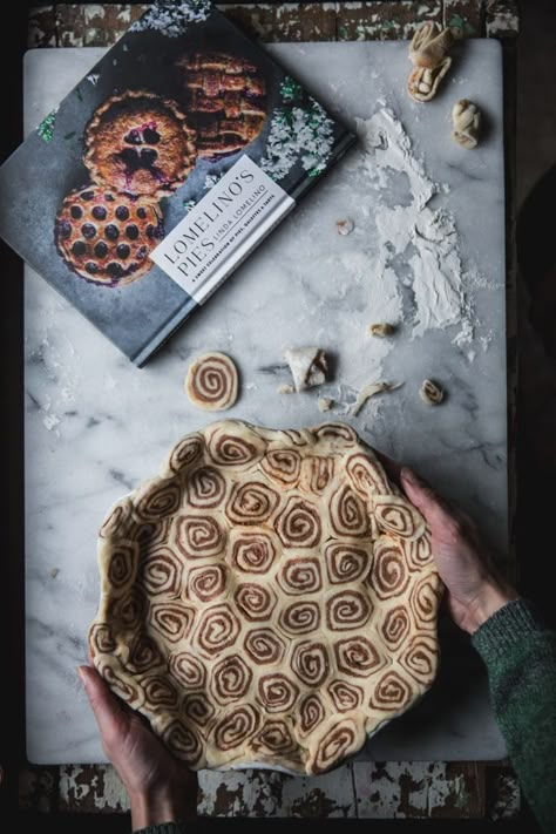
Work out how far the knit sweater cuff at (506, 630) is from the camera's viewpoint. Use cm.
109.0 cm, roughly.
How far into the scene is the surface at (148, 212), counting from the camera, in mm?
1149 mm.
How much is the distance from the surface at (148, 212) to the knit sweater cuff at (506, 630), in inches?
It comes to 18.8 in.
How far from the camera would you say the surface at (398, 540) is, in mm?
Somewhere near 1054 mm.
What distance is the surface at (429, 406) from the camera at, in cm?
About 116.4 cm.
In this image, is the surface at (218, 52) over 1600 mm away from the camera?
no
